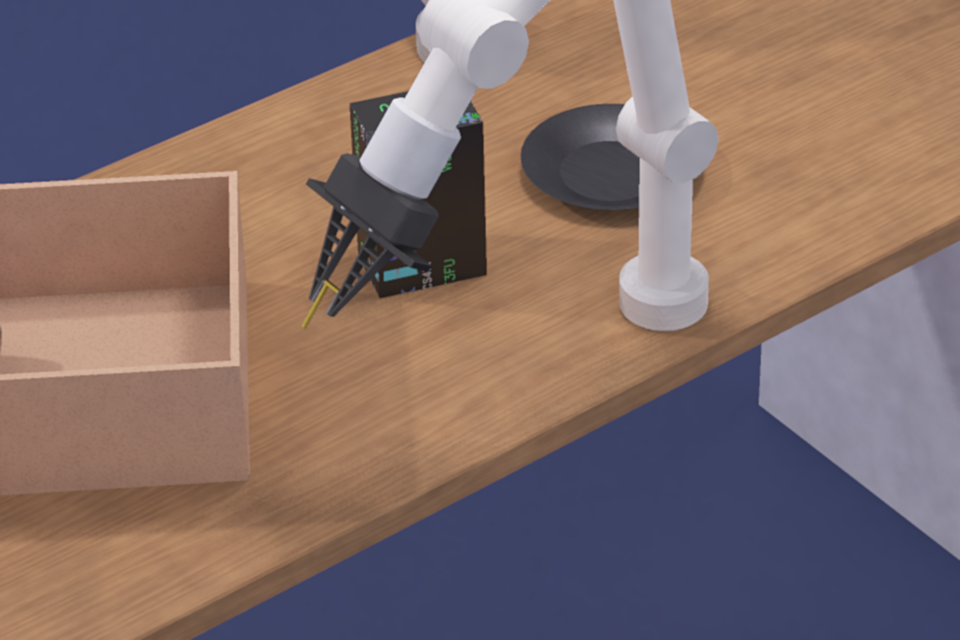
(1) Of pixel [828, 619] and pixel [149, 255], is the latter farther from the camera? Return a boolean.
Solution: false
(2) How far are pixel [149, 255] and pixel [17, 336] from each other in centimetres? Digits only.
Solution: 13
(3) What's the z-distance of pixel [645, 193] from the camera in centimetres? Digits only.
Solution: 255
(4) Using depth, how far is pixel [210, 355] from pixel [672, 275] in centimetres? Digits only.
Solution: 40
